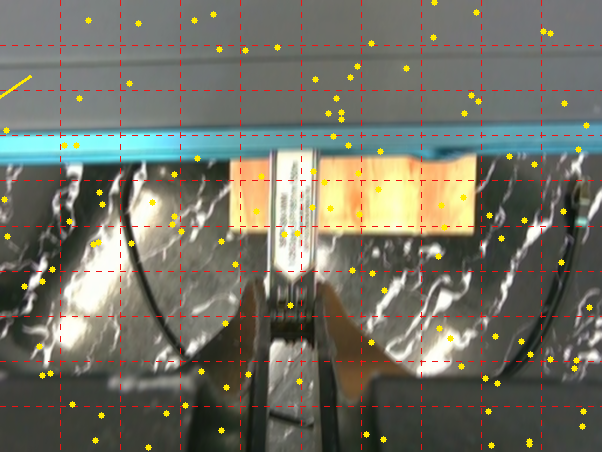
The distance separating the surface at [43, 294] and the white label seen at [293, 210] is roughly 15 in.
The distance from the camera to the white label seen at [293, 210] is 5 in.
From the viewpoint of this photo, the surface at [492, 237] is 17 in away.
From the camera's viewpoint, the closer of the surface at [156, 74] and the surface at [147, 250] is the surface at [156, 74].
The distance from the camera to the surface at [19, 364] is 17 in.
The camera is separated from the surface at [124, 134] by 4 in.
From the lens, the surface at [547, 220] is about 17 in away.
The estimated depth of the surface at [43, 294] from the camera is 17 in.
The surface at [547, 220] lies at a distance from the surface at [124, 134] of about 17 in.
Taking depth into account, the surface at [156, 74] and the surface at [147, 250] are 13 in apart.
